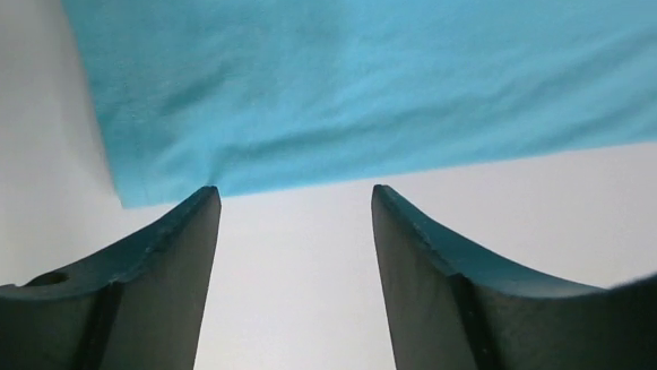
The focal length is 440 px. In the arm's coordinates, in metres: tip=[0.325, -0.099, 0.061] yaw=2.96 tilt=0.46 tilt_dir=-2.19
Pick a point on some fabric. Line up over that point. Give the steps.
Fabric: at (251, 67)
Where the gripper would land: (266, 124)
Gap right in the image ≈ -0.005 m
Gap up in the image ≈ 0.028 m
Image right, in the arm's axes = (cos(yaw), sin(yaw)) = (cos(2.96), sin(2.96)) = (-0.984, 0.181)
Image up, in the arm's axes = (-sin(yaw), cos(yaw)) = (-0.181, -0.984)
Move = gap right * image right + gap up * image up = -0.005 * (-0.984, 0.181) + 0.028 * (-0.181, -0.984) = (0.000, -0.028) m
New position = tip + move = (0.325, -0.099) + (0.000, -0.028) = (0.325, -0.127) m
Length of the move = sqrt(0.000^2 + (-0.028)^2) = 0.028 m
Lined up before the move (within 0.02 m)? 0.028 >= 0.02, so no
